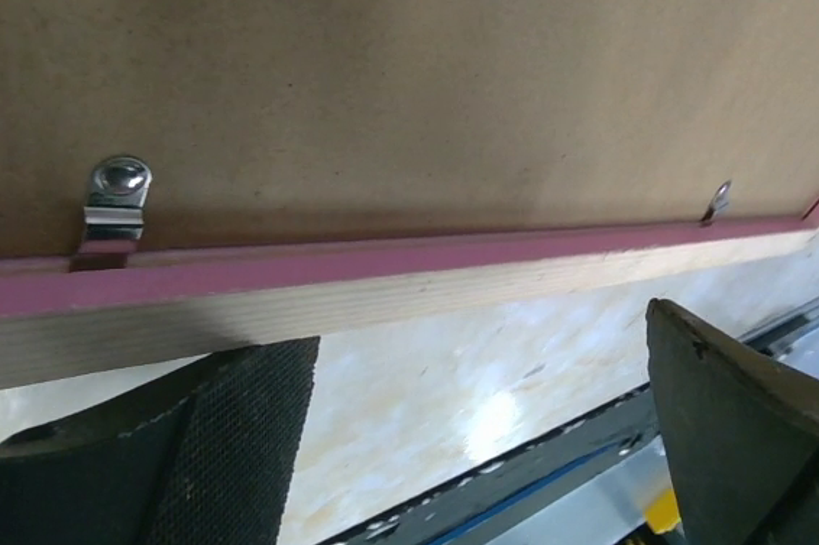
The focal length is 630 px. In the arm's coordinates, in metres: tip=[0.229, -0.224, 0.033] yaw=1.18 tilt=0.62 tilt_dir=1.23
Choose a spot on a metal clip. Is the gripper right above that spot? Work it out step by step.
Metal clip: at (122, 177)
Spot straight below the gripper: (455, 286)
Gap right in the picture ≈ -0.054 m
Gap up in the picture ≈ 0.058 m
Picture right, in the arm's axes = (cos(yaw), sin(yaw)) = (cos(1.18), sin(1.18)) = (0.381, 0.925)
Picture up, in the arm's axes = (-sin(yaw), cos(yaw)) = (-0.925, 0.381)
Move = gap right × picture right + gap up × picture up = -0.054 × (0.381, 0.925) + 0.058 × (-0.925, 0.381) = (-0.074, -0.028) m
Goal = tip + move = (0.229, -0.224) + (-0.074, -0.028) = (0.155, -0.252) m
Distance to move = √((-0.074)² + (-0.028)²) = 0.079 m
Lined up (within 0.02 m)? 0.079 ≥ 0.02, so no
